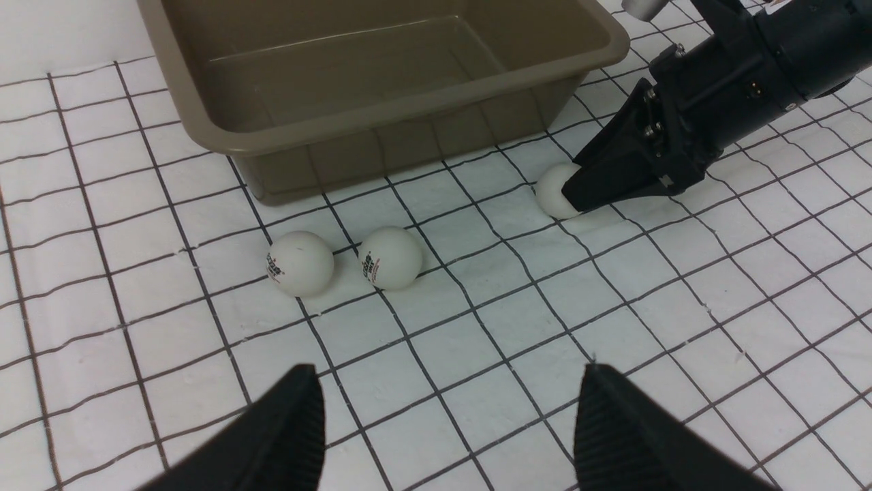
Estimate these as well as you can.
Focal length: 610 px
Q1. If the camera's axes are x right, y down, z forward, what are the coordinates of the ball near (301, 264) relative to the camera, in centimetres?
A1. [-8.0, 0.6, 36.0]

